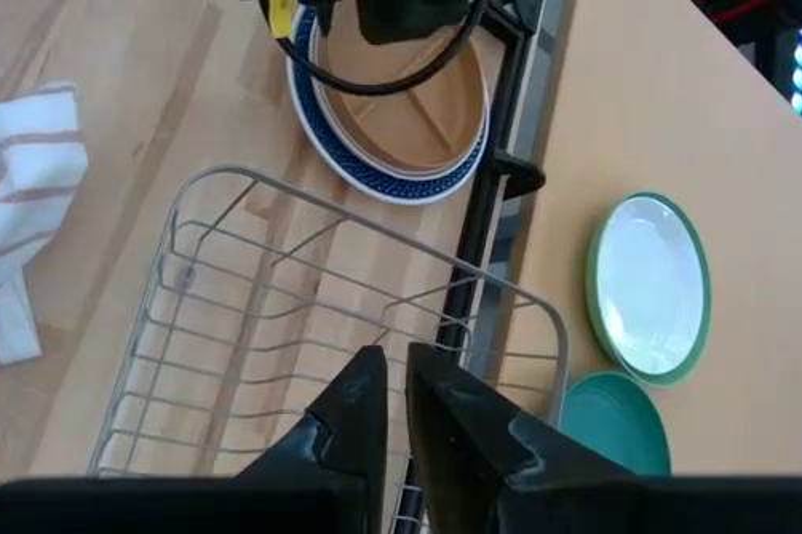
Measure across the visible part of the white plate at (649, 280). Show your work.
Physical span ≈ 23.3 cm
Opposite edges: (651, 197), (651, 374)
Span in the image = 374 − 197 = 177 px
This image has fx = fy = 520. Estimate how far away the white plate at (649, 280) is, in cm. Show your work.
Depth = focal length × physical span ÷ span in the image = 520 × 23.3 ÷ 177 = 68.5 cm
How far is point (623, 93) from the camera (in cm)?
71.6
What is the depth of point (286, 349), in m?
0.455
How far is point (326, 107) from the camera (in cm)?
43.7
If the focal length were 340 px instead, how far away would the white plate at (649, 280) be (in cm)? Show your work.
Depth = focal length × physical span ÷ span in the image = 340 × 23.3 ÷ 177 = 44.8 cm
